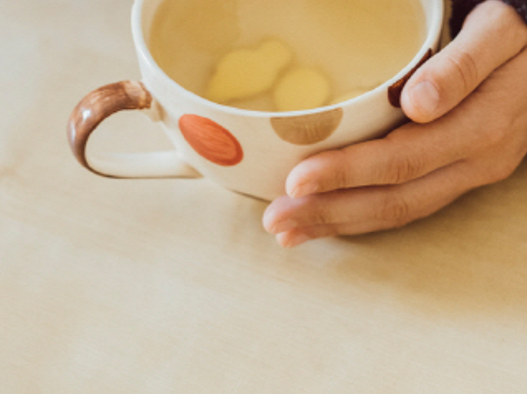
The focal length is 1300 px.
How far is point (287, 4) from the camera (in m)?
0.486
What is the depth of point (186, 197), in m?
0.474
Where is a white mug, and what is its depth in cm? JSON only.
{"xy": [244, 129], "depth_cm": 41.6}
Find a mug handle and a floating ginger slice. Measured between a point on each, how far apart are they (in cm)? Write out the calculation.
Mug handle: at (121, 161), depth ~ 45.3 cm
Floating ginger slice: at (247, 72), depth ~ 46.1 cm
Difference in the image plane ~ 5.3 cm
Depth difference = 46.1 - 45.3 = 0.8 cm
Distance = sqrt(difference in the image plane**2 + depth difference**2) = sqrt(5.3**2 + 0.8**2) = 5.4 cm
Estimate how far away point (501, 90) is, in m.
0.455
